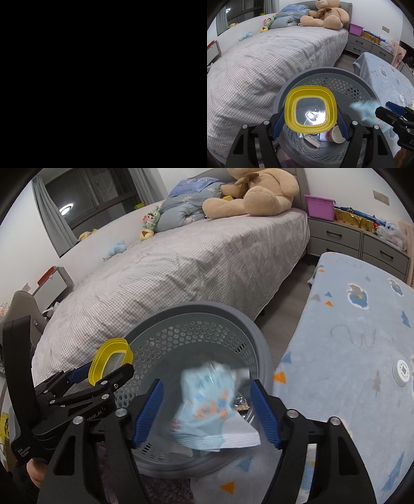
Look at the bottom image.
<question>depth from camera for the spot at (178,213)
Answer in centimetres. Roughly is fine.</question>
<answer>98</answer>
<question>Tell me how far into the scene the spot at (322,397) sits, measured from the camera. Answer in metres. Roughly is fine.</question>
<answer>0.13</answer>
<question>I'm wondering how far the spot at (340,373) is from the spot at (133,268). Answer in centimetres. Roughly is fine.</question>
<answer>57</answer>
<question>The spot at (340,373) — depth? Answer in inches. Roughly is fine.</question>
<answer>6</answer>
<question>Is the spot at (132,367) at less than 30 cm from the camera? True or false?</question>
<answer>True.</answer>
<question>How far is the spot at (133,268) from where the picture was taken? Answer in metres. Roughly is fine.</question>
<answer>0.44</answer>
